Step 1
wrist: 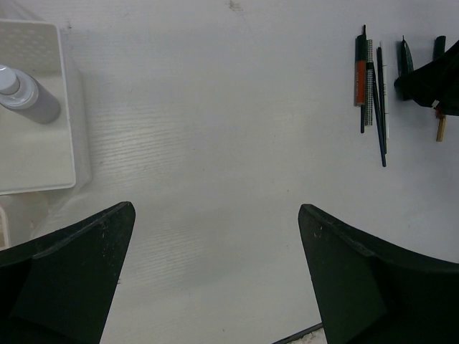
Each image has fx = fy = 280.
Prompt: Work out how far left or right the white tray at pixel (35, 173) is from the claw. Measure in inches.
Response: 7.2in to the left

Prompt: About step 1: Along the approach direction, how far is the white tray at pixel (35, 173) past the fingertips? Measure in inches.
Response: 3.7in

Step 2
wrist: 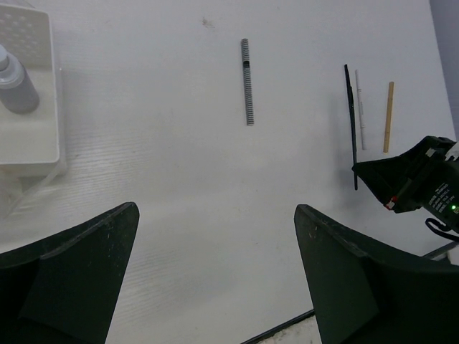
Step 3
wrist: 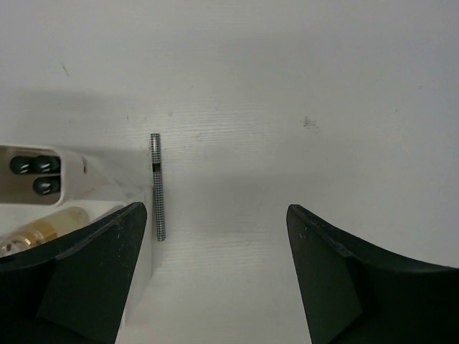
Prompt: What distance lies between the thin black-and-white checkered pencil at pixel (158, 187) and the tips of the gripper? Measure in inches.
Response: 7.9in

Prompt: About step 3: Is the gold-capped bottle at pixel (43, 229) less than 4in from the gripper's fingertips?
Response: Nope

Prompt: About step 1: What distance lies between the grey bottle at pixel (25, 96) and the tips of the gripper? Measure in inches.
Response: 6.5in

